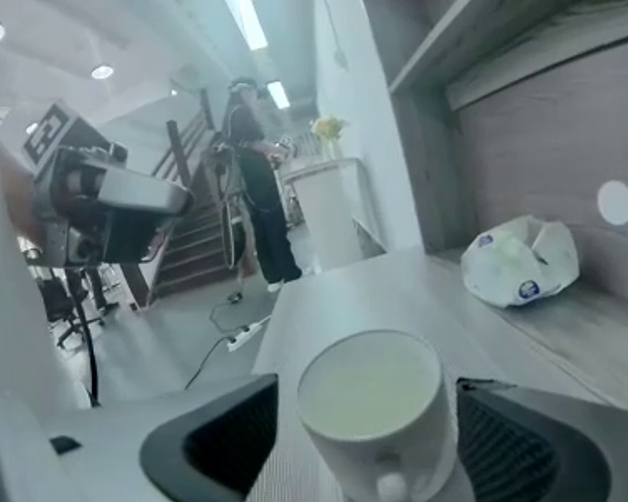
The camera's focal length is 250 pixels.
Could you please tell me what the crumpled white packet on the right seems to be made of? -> It seems to be made of thin, flexible plastic.
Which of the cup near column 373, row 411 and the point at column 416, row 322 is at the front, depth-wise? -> the cup near column 373, row 411
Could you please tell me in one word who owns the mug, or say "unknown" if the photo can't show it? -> Unknown
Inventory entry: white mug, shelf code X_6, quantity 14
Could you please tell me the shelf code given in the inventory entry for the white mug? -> Shelf code X_6
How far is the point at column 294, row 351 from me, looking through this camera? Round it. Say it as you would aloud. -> thirty-three centimetres
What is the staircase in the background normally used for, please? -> Walking between floors
